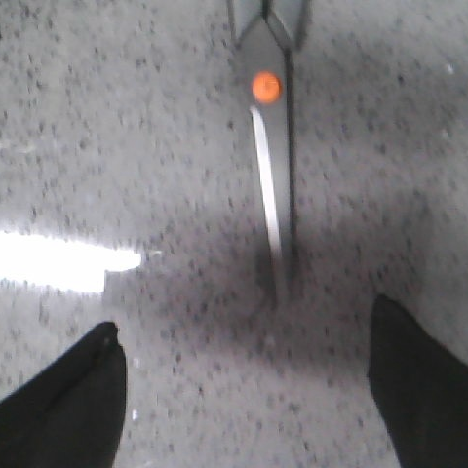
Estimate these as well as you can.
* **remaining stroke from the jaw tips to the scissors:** 0.091 m
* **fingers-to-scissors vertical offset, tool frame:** 0.076 m up
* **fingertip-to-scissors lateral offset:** 0.006 m right
